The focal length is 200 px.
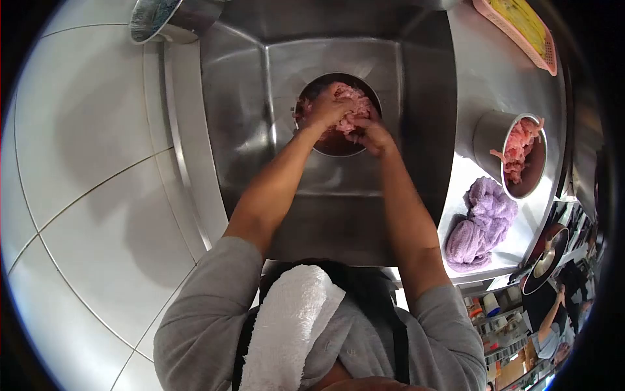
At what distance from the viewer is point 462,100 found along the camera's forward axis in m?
0.201

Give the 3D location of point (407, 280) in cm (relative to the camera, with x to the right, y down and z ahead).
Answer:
(16.5, 13.2, 26.8)

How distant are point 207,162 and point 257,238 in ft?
0.546

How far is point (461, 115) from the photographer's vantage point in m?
0.211

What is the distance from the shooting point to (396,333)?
0.573 ft

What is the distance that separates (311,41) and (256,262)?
0.567 meters

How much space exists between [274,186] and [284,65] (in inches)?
15.74

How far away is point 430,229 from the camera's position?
0.926 ft

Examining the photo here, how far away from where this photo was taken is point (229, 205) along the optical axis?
38.5 cm

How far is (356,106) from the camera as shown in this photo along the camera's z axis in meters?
0.403

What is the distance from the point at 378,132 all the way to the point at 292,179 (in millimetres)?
192

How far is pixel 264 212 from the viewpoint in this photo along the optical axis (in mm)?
325

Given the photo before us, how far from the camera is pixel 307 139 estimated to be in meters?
0.370

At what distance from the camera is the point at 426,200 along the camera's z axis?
0.445m

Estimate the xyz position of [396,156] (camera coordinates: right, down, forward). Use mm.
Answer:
(176, -77, 349)

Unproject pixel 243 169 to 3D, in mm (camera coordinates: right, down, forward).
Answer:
(-133, -61, 426)

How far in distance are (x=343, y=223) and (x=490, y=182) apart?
38.8 cm

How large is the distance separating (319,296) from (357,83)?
470 millimetres
